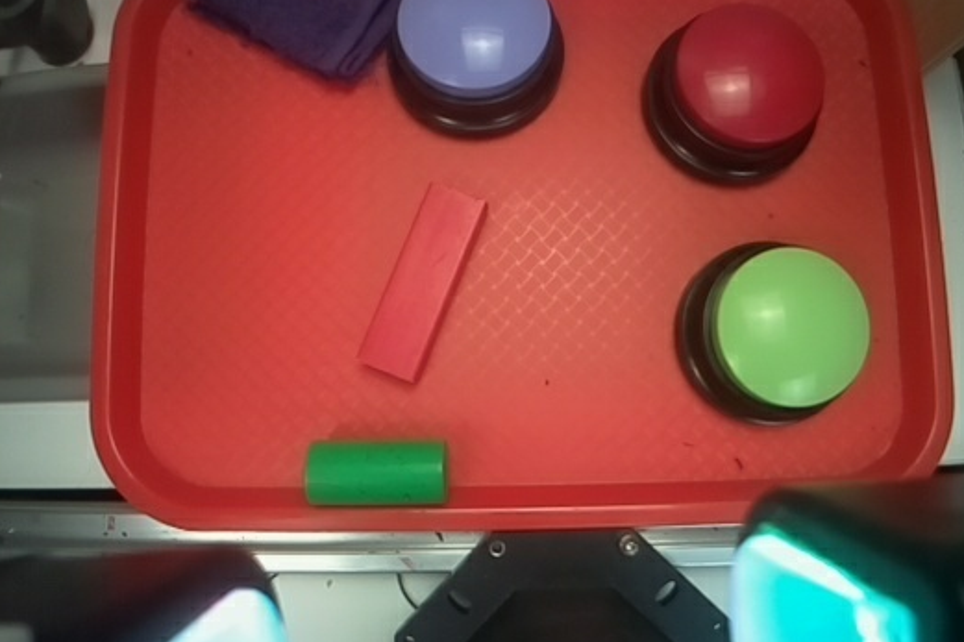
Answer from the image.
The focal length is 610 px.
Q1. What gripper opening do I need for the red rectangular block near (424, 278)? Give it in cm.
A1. 2.9

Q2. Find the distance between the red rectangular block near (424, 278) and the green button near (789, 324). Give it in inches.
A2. 6.3

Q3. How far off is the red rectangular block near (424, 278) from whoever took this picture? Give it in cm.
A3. 27.8

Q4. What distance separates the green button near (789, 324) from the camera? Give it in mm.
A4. 257

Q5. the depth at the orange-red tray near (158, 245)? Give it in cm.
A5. 28.7

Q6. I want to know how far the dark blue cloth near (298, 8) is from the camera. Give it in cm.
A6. 29.0

